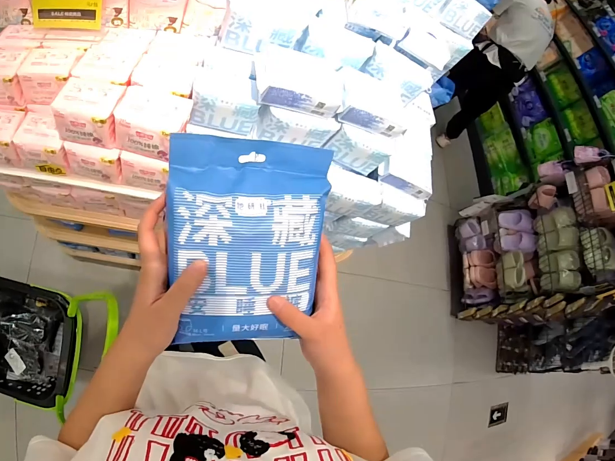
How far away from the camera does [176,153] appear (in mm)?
273

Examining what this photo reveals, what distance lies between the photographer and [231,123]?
0.50 m

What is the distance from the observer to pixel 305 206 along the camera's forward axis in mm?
301

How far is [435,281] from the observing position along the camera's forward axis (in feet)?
6.75

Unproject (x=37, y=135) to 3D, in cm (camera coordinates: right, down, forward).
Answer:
(-42.0, -16.6, 39.9)

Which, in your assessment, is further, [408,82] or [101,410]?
[408,82]

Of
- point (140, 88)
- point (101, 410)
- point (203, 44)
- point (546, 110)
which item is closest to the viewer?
point (101, 410)

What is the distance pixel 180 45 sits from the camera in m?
0.48

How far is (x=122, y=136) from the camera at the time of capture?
42.7 centimetres

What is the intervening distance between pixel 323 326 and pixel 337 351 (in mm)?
34

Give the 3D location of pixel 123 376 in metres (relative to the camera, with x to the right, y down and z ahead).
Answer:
(-0.173, 0.138, 0.267)

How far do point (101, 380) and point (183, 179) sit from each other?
21.5cm

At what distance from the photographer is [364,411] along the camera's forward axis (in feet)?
1.17

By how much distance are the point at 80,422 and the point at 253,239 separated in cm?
28.3

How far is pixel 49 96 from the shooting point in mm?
410

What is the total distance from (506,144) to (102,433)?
287.2cm

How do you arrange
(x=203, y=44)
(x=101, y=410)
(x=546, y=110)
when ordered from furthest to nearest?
(x=546, y=110) > (x=203, y=44) > (x=101, y=410)

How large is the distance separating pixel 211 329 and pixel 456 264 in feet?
6.83

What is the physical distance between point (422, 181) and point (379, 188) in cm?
9.4

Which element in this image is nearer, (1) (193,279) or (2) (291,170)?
(1) (193,279)

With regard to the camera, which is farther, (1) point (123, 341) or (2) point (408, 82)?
(2) point (408, 82)

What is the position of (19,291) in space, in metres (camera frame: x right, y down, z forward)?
(-0.921, 0.177, 0.787)

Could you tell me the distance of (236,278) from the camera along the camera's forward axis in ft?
0.95
